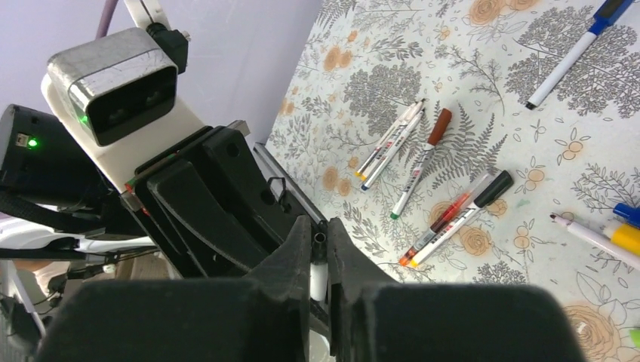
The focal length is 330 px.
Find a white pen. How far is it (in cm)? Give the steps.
Pixel: (441, 126)
Edge pixels: (393, 218), (449, 111)
Span in pixels = √((449 - 393)² + (218 - 111)²) = 121 px
True span ≈ 14.0 cm
Distance = focal length · true span / span in pixels = 330 · 14.0 / 121 = 38.2 cm
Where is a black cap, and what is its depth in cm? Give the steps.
Pixel: (503, 182)
Edge pixels: (478, 206), (509, 175)
Span in pixels = √((509 - 478)² + (206 - 175)²) = 44 px
True span ≈ 4.0 cm
Distance = focal length · true span / span in pixels = 330 · 4.0 / 44 = 30.0 cm
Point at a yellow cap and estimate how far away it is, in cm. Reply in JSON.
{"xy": [625, 237], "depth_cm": 22.6}
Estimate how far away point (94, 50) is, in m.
0.13
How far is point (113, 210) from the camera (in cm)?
25.2
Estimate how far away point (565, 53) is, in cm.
28.6
